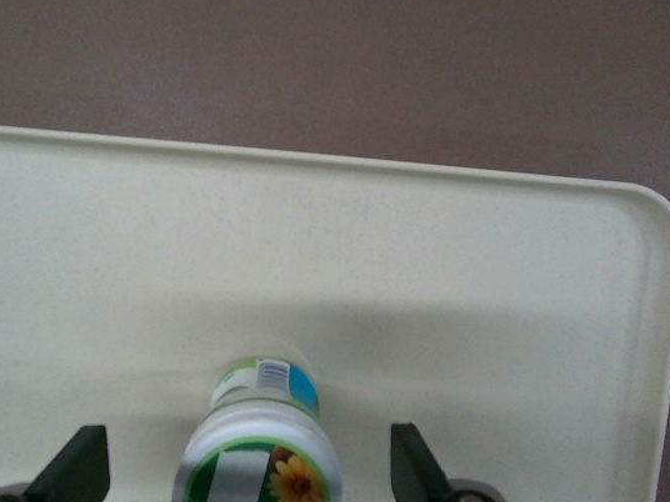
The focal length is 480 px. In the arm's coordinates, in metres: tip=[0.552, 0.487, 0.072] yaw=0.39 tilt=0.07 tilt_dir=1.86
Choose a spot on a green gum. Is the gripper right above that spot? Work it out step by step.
Green gum: at (258, 475)
Spot straight below the gripper: (251, 428)
Gap right in the image ≈ 0.003 m
Gap up in the image ≈ -0.012 m
Image right, in the arm's axes = (cos(yaw), sin(yaw)) = (cos(0.39), sin(0.39)) = (0.925, 0.380)
Image up, in the arm's axes = (-sin(yaw), cos(yaw)) = (-0.380, 0.925)
Move = gap right * image right + gap up * image up = 0.003 * (0.925, 0.380) + (-0.012) * (-0.380, 0.925) = (0.007, -0.010) m
New position = tip + move = (0.552, 0.487) + (0.007, -0.010) = (0.559, 0.477) m
Length of the move = sqrt(0.007^2 + (-0.010)^2) = 0.012 m
Lined up (within 0.02 m)? 0.012 < 0.02, so yes
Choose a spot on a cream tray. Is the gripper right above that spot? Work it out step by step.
Cream tray: at (65, 275)
Spot straight below the gripper: (251, 428)
Gap right in the image ≈ -0.092 m
Gap up in the image ≈ 0.045 m
Image right, in the arm's axes = (cos(yaw), sin(yaw)) = (cos(0.39), sin(0.39)) = (0.925, 0.380)
Image up, in the arm's axes = (-sin(yaw), cos(yaw)) = (-0.380, 0.925)
Move = gap right * image right + gap up * image up = -0.092 * (0.925, 0.380) + 0.045 * (-0.380, 0.925) = (-0.102, 0.007) m
New position = tip + move = (0.552, 0.487) + (-0.102, 0.007) = (0.450, 0.494) m
Length of the move = sqrt((-0.102)^2 + 0.007^2) = 0.102 m
Lined up (within 0.02 m)? 0.102 >= 0.02, so no
